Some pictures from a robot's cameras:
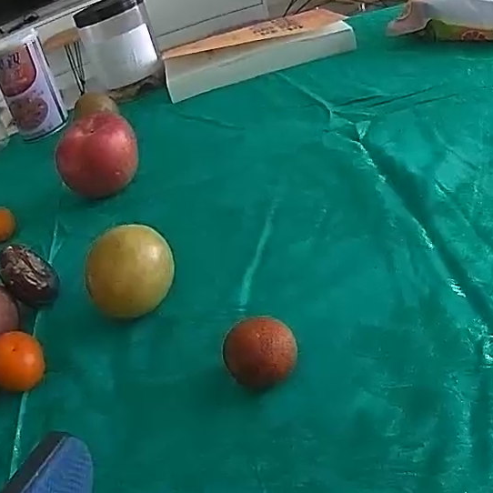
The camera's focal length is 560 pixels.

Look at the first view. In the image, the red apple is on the left.
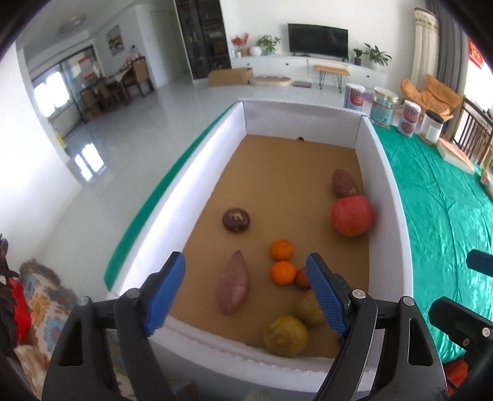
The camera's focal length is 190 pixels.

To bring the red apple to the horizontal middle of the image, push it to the left.
